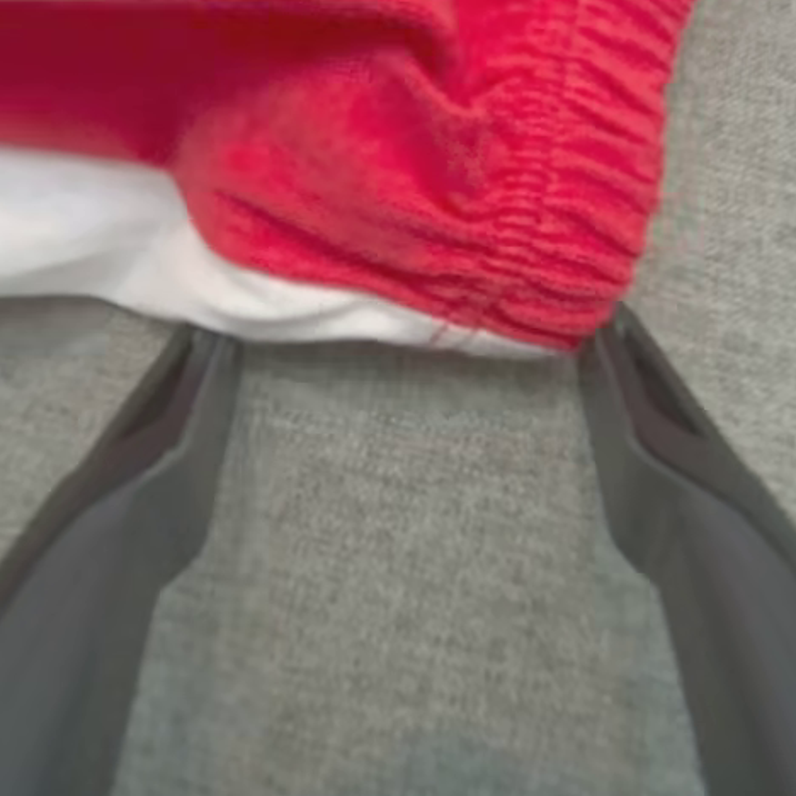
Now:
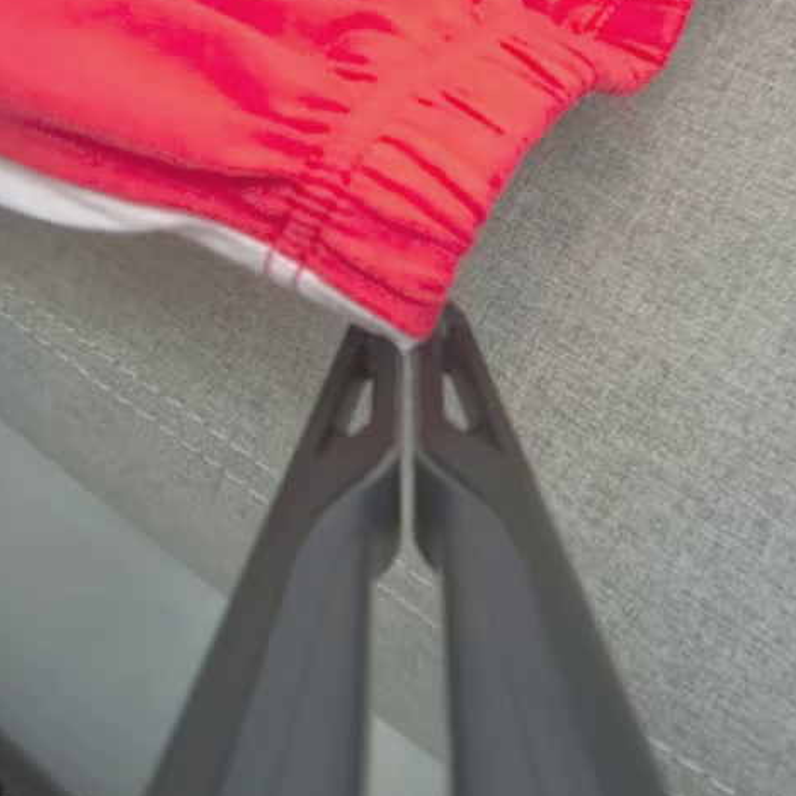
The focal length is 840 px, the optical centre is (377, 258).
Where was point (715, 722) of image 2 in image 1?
out of view
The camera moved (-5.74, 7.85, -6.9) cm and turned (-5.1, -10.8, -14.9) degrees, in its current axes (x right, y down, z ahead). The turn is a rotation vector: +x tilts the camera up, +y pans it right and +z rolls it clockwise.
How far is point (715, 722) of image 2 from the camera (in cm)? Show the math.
Same point in image 1: out of view, so can't triangulate
Estimated depth: about 14.8 cm
